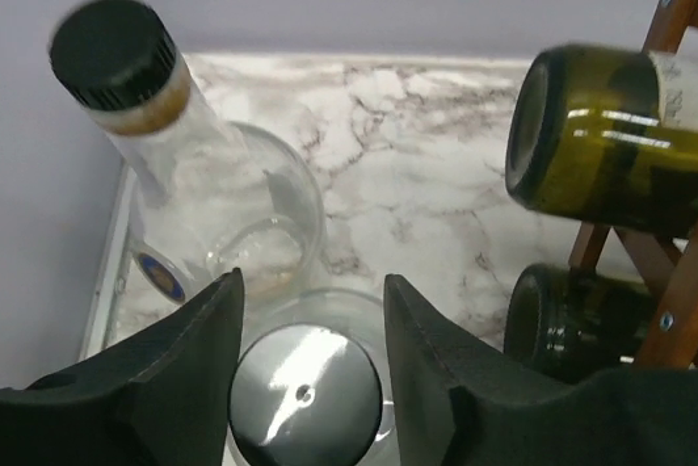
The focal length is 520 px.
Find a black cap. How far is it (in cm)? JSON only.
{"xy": [112, 47], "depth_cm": 12.0}
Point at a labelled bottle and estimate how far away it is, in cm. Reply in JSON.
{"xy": [622, 135], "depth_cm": 19.5}
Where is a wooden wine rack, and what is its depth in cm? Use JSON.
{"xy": [692, 280], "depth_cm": 18.3}
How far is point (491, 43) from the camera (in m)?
0.405
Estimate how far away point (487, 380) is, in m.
0.075
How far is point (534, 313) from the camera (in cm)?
25.6
